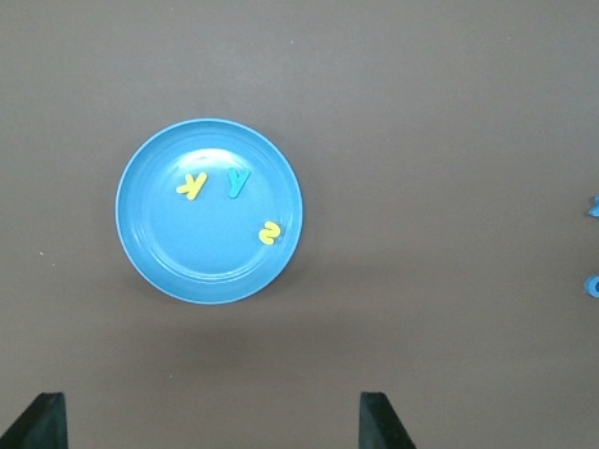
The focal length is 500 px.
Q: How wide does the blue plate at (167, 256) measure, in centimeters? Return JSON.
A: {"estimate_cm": 19.9}
